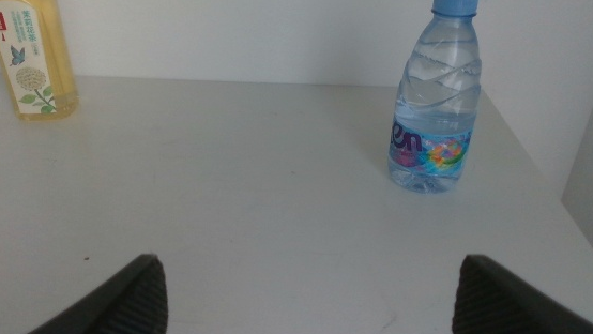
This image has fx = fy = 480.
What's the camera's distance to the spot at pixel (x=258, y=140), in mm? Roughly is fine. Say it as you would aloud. five hundred eleven millimetres
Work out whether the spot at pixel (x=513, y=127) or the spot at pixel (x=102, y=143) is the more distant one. the spot at pixel (x=513, y=127)
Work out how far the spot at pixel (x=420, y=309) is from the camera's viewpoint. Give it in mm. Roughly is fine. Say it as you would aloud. three hundred twenty-five millimetres
